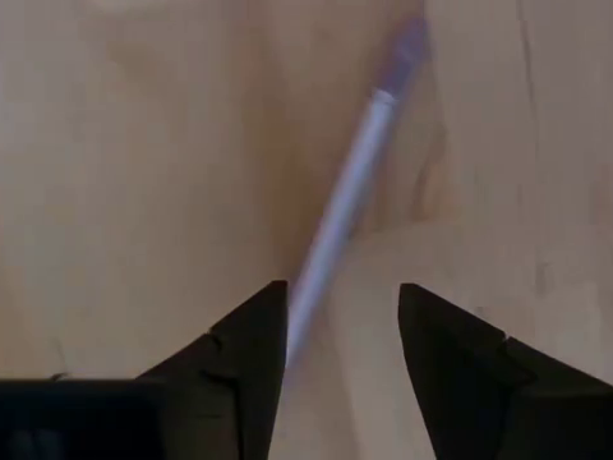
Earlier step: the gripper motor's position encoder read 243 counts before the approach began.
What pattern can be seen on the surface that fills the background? The surface shows a wood-grain pattern with darker streaks.
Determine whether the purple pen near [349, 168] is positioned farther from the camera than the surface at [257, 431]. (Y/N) Y
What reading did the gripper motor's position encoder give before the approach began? 243 counts
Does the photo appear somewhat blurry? Yes, it does.
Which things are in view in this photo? A slender, pale purple pen-like object, a light brown surface and two black gripper fingers are in view.
